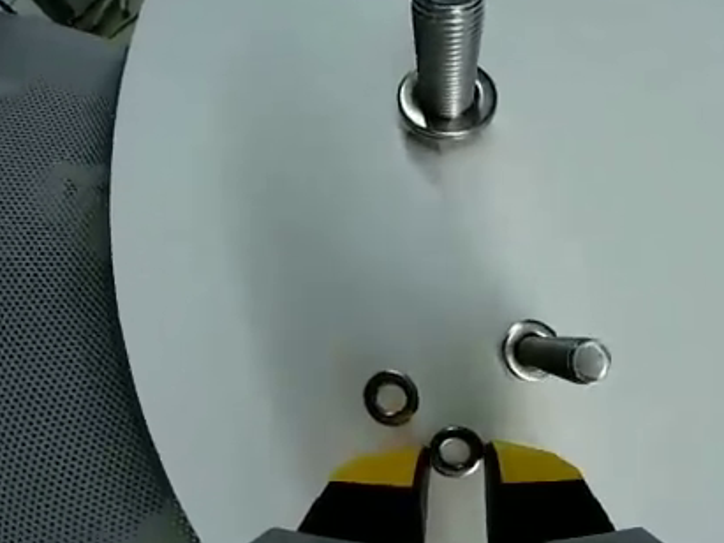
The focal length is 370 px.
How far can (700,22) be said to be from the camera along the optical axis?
117 millimetres

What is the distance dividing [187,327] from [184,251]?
0.033m

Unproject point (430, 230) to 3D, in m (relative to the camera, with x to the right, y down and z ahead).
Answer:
(0.024, -0.015, 0.130)

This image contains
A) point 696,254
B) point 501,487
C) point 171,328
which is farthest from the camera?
point 171,328

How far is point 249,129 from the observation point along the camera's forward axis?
0.157 m

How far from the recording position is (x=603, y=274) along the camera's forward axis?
0.114 meters

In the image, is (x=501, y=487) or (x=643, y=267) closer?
(x=501, y=487)

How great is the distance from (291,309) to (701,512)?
0.650 ft

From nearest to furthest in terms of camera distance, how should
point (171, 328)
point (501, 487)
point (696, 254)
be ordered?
point (501, 487), point (696, 254), point (171, 328)

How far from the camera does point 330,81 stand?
15.2cm

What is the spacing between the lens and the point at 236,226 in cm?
14.9

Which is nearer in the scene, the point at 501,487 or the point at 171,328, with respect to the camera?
the point at 501,487

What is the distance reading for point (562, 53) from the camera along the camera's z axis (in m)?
0.131

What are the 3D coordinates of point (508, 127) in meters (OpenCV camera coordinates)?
(0.055, -0.057, 0.131)

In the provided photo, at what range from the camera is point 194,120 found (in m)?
0.167

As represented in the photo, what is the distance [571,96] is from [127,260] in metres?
0.220

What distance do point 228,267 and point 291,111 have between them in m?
0.071

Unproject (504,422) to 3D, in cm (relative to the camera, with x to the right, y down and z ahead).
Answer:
(4.7, 5.2, 11.4)

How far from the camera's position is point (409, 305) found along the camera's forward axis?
128 mm

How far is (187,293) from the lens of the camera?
15.0 cm

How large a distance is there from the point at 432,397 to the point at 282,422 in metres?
0.057

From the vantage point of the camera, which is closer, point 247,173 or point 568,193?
point 568,193

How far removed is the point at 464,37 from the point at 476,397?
0.113 m
